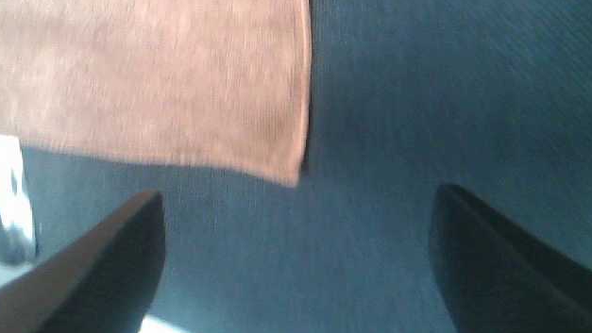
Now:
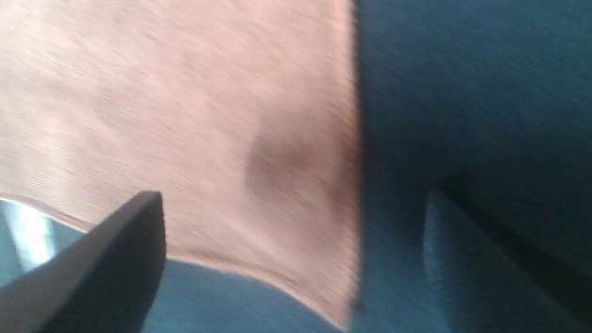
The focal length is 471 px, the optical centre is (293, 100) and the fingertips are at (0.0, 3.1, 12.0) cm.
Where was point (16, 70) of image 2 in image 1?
[13, 11]
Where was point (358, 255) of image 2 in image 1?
[306, 128]
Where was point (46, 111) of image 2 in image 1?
[42, 45]
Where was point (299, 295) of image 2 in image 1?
[260, 170]
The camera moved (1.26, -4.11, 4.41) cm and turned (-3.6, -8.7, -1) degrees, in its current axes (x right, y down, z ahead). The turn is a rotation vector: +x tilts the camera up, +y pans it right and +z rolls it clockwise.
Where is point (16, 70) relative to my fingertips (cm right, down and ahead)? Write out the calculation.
In image 1: (13, 11)
Lens distortion: small
Without the rotation = (13, 11) rotated by (3.6, 8.7, 1) degrees = (101, -16)
Disparity in y = -16 - 70 = -86 px
Pixels from centre = -16 - 100 = -116 px
Depth = (focal length * move down - pixels from centre * move ahead) / disparity = (471 * (-4.11) - (-116) * 4.41) / (-86) = (-1935.81 - (-511.56)) / (-86) = -1424.25 / (-86) = 16.6 cm
Right of the camera: about -9.6 cm
Down from the camera: about -1.1 cm
From the fingertips = (right, down, depth) - fingertips = (-9.6, -1.1, 16.6) - (0.0, 3.1, 12.0) = (-9.6, -4.2, 4.6) cm
Would the fingertips close on that exact spot? no
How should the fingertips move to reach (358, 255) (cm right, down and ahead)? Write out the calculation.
In image 1: (306, 128)
Lens distortion: small
Without the rotation = (306, 128) rotated by (3.6, 8.7, 1) degrees = (378, 99)
Disparity in y = 99 - 255 = -156 px
Pixels from centre = 99 - 100 = -1 px
Depth = (focal length * move down - pixels from centre * move ahead) / disparity = (471 * (-4.11) - (-1) * 4.41) / (-156) = (-1935.81 - (-4.41)) / (-156) = -1931.4 / (-156) = 12.4 cm
Right of the camera = (x - centre x) * depth / focal length = (358 - 293) * 12.4 / 471 = 1.7 cm
Down from the camera = (y - centre y) * depth / focal length = (255 - 100) * 12.4 / 471 = 4.1 cm
From the fingertips = (right, down, depth) - fingertips = (1.7, 4.1, 12.4) - (0.0, 3.1, 12.0) = (1.7, 1.0, 0.4) cm
Would the fingertips close on that exact spot? yes
